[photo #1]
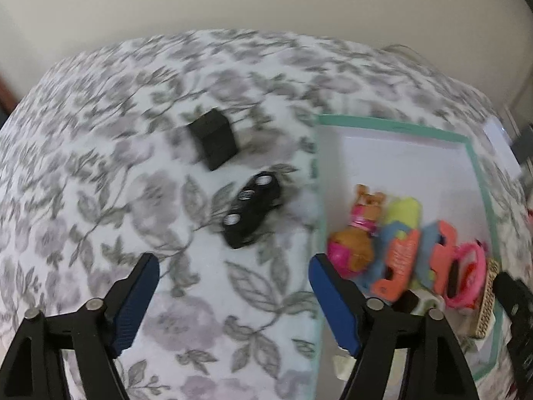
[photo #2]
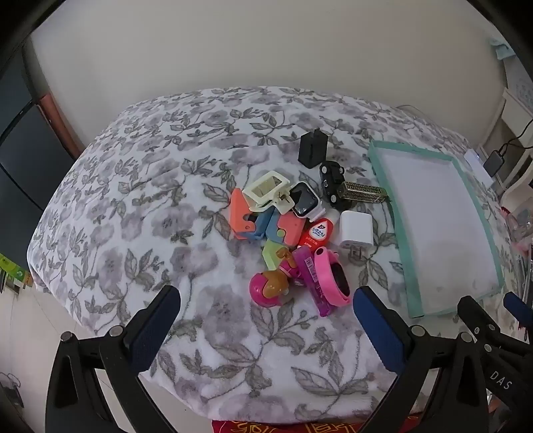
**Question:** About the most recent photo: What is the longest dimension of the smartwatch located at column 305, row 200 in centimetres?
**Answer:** approx. 4.8 cm

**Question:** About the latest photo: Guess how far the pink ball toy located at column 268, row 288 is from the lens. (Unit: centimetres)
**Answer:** approx. 19.1 cm

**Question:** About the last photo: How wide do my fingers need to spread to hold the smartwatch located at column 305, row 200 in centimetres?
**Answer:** approx. 3.4 cm

